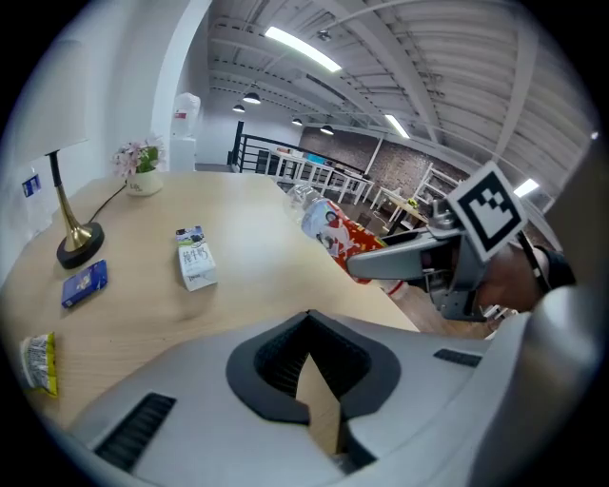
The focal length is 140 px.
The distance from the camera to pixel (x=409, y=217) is 377 centimeters.
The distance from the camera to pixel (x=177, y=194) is 36 centimeters.
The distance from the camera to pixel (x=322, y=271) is 31 centimeters.
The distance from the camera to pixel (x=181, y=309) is 15 centimeters.
